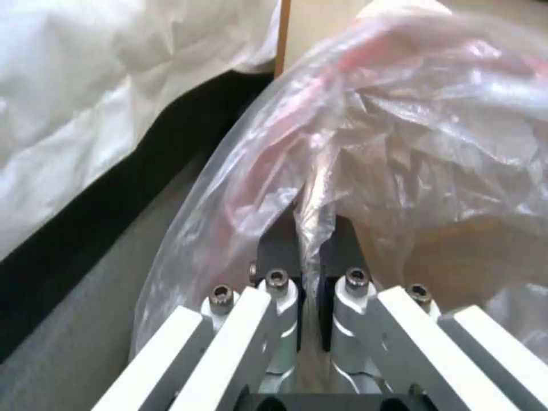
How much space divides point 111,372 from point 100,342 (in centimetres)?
5.9

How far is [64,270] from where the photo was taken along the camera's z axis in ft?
0.855

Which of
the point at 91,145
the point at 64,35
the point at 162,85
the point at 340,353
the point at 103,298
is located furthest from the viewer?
the point at 103,298

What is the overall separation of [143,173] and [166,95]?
0.097 metres

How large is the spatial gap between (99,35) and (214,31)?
0.132 m

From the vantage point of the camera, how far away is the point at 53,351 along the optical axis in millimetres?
275

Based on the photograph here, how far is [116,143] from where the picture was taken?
0.700 feet

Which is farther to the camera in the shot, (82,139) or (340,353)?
(82,139)

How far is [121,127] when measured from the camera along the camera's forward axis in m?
0.214

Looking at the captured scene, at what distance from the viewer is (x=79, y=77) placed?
0.169 m

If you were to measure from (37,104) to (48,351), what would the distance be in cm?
20.9

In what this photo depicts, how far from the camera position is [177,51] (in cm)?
25.4

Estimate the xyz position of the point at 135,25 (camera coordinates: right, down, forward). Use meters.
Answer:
(-0.096, -0.094, 0.194)

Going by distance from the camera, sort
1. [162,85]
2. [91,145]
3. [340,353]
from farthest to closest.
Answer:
[162,85], [91,145], [340,353]

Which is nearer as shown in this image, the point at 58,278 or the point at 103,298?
the point at 58,278

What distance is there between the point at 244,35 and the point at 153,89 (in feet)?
0.393

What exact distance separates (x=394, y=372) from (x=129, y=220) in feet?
1.116

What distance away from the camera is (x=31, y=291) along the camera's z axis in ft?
0.752

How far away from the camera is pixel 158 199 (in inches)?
15.83

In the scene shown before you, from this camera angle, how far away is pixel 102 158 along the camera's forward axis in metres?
0.205

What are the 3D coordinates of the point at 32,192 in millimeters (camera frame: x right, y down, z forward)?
(-144, -5, 165)

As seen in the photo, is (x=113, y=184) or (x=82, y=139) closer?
(x=82, y=139)

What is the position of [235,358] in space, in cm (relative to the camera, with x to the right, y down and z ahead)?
(-1.0, 2.9, 7.0)
